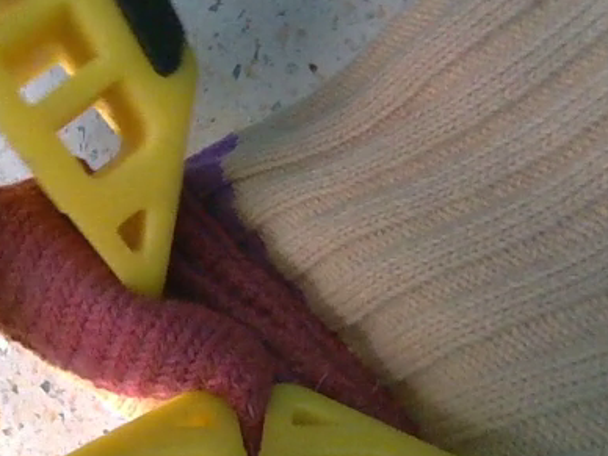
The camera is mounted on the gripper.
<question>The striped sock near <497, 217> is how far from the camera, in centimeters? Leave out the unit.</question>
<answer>9.7</answer>
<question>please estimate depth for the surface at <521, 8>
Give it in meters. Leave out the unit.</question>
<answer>0.101</answer>
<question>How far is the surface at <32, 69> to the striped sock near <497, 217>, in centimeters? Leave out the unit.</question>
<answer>7.1</answer>
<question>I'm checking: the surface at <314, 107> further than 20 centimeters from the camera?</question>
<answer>no</answer>
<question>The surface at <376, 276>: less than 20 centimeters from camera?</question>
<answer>yes</answer>
